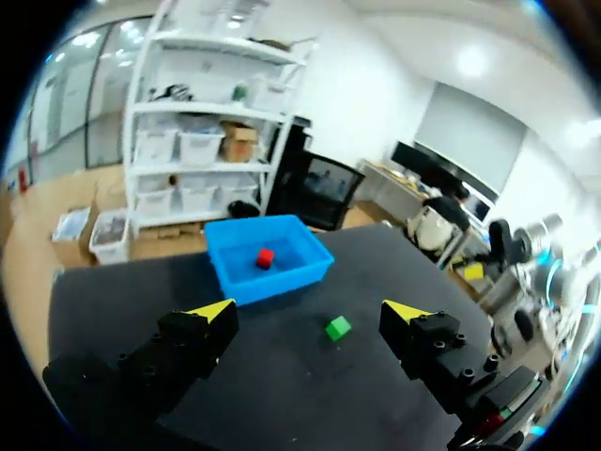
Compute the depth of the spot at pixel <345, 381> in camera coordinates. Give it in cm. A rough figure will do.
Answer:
25 cm
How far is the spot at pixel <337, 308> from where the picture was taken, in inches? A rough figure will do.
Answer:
15 in
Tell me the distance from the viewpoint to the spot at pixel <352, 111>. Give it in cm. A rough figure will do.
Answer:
204 cm
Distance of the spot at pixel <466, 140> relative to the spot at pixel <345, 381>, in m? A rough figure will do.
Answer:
3.39 m
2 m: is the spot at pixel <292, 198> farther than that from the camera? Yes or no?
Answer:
No
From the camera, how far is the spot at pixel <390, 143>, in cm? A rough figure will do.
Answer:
268 cm
